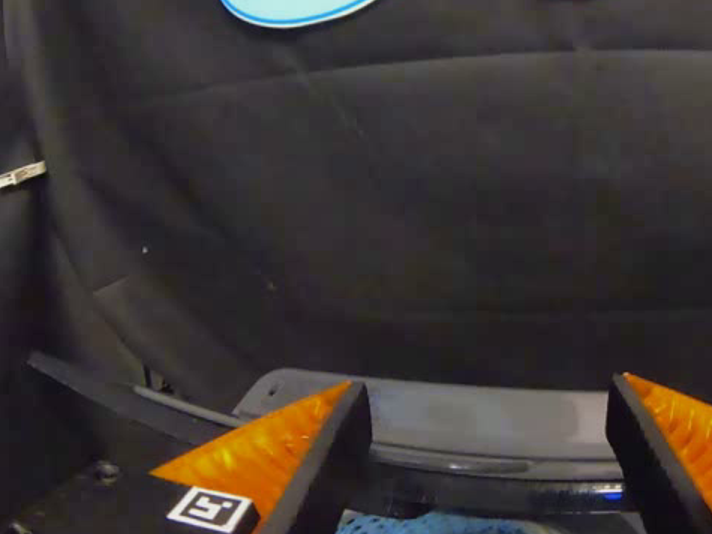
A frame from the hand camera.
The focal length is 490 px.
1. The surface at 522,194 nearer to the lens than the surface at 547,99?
No
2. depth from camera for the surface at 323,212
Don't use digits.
Sixty-five centimetres
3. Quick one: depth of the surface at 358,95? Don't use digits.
Fifty-three centimetres
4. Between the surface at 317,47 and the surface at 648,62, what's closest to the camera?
The surface at 648,62
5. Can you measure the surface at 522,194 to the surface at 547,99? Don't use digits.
Thirteen centimetres
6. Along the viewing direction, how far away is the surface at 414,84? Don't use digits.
Fifty centimetres
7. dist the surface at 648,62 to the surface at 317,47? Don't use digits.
Thirty-seven centimetres
